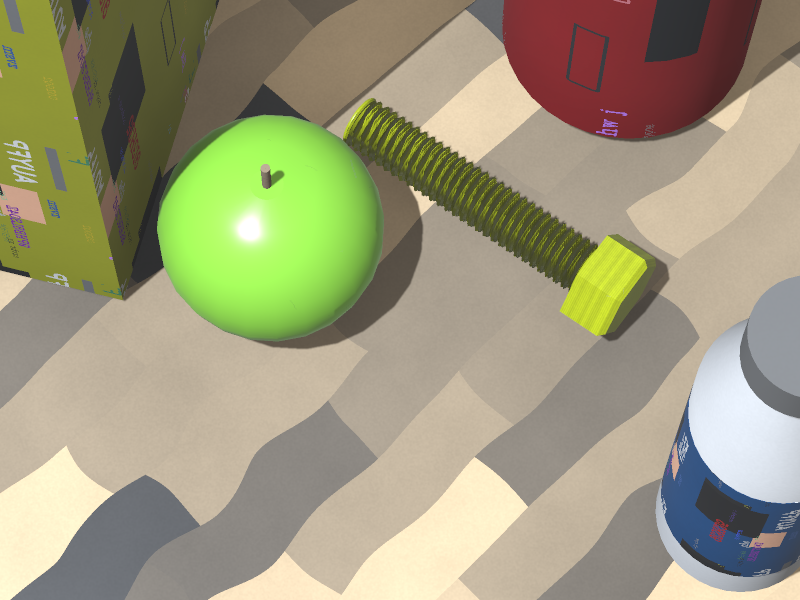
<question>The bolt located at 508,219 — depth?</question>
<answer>27.9 inches.</answer>
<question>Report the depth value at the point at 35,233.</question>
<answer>27.1 inches.</answer>
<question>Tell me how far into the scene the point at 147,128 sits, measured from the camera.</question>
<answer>27.4 inches.</answer>
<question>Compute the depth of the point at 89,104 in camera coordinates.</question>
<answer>24.4 inches.</answer>
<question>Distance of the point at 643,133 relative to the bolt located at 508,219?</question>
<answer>2.0 inches.</answer>
